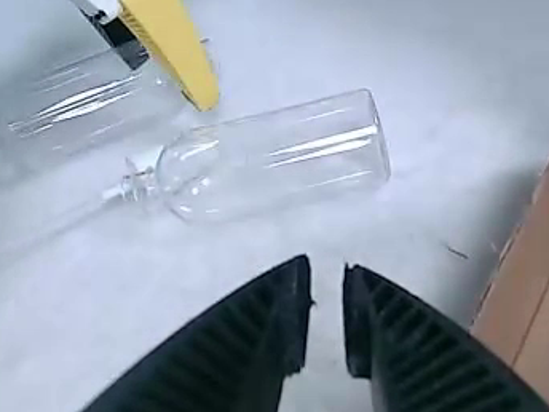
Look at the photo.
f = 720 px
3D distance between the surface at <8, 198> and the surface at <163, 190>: 0.074 metres
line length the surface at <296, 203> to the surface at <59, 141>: 0.138 metres
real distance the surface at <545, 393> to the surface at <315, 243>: 0.110 metres
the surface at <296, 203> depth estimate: 0.316 metres
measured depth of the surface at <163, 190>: 0.339 metres
